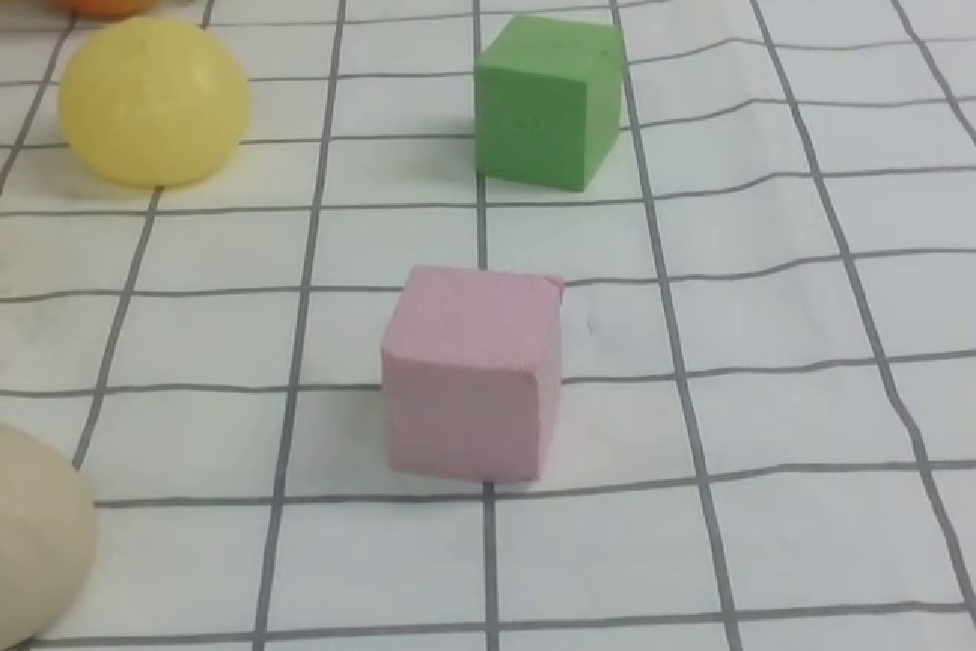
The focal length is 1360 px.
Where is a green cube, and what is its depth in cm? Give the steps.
Location: (553, 61)
Opposite edges: (538, 184), (554, 18)
Size in pixels = √((554 - 538)² + (184 - 18)²) = 167 px
Real size ≈ 4.7 cm
Depth = focal length × real size / size in pixels = 1360 × 4.7 / 167 = 38.3 cm
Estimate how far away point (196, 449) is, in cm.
31.8
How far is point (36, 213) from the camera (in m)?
0.396
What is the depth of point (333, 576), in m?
0.287
